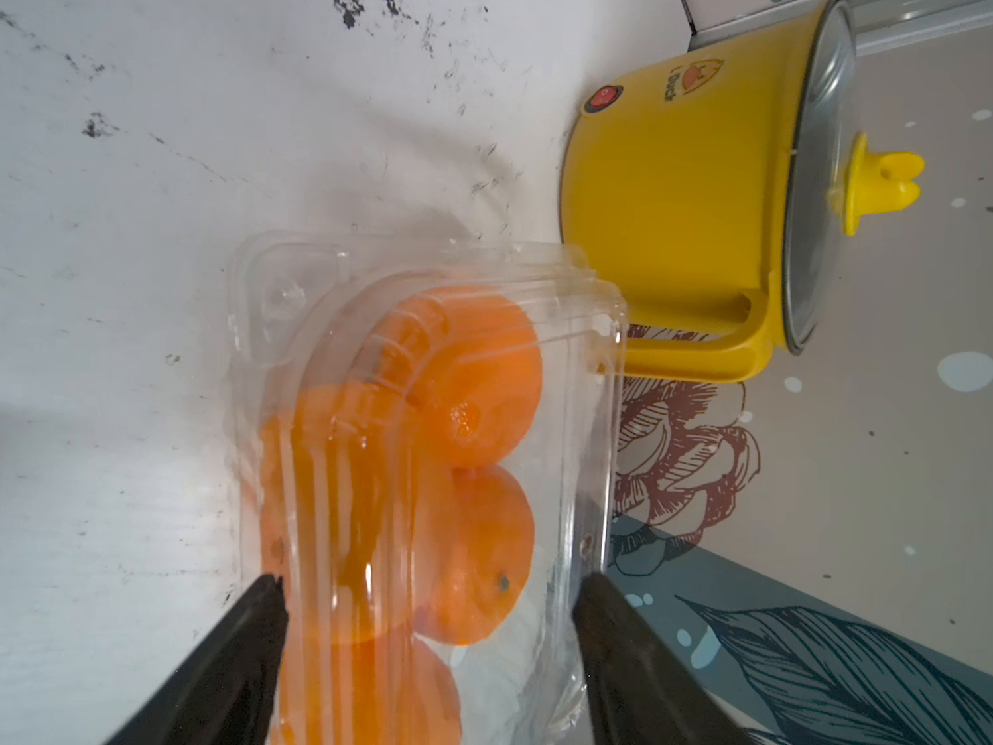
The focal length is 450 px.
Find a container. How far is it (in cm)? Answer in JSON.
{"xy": [725, 176], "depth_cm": 20.9}
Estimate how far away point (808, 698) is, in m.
0.28
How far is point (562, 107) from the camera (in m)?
0.28
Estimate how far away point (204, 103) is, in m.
0.14
